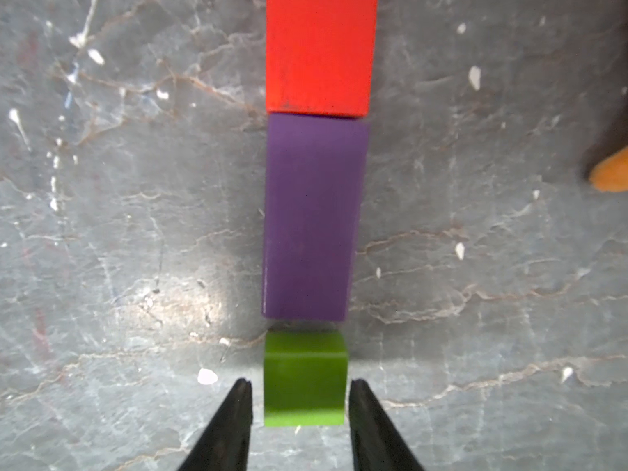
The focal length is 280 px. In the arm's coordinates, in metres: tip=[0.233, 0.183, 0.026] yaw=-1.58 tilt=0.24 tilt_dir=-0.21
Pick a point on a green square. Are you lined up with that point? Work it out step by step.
Green square: at (303, 371)
Where the gripper would land: (308, 388)
Gap right in the image ~ -0.002 m
Gap up in the image ~ 0.007 m
Image right, in the arm's axes = (cos(yaw), sin(yaw)) = (cos(-1.58), sin(-1.58)) = (-0.009, -1.000)
Image up, in the arm's axes = (-sin(yaw), cos(yaw)) = (1.000, -0.009)
Move = gap right * image right + gap up * image up = -0.002 * (-0.009, -1.000) + 0.007 * (1.000, -0.009) = (0.007, 0.002) m
Target = tip + move = (0.233, 0.183) + (0.007, 0.002) = (0.240, 0.185) m
Distance to move = sqrt(0.007**2 + 0.002**2) = 0.007 m
Lined up (within 0.02 m)? 0.007 < 0.02, so yes
